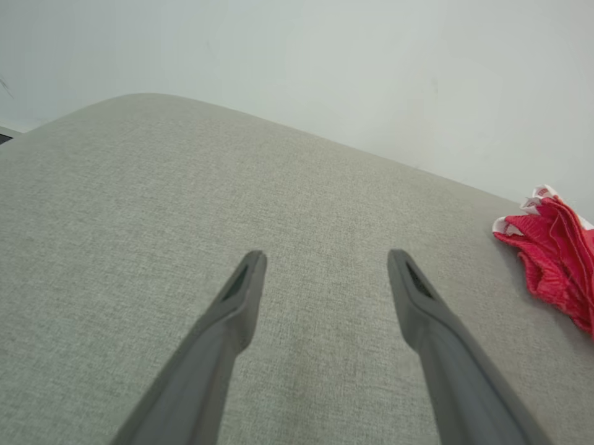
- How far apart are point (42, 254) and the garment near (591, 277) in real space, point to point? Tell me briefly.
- The 3D distance between point (42, 254) and the garment near (591, 277) comes to 36.4 centimetres.
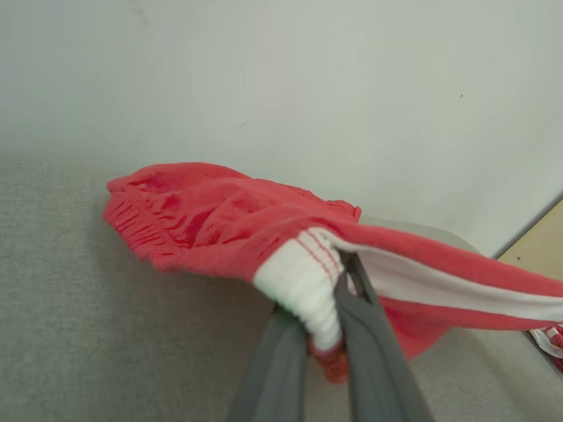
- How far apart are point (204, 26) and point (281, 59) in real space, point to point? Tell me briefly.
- The 3D distance between point (204, 26) and point (281, 59) comes to 10.3 centimetres.
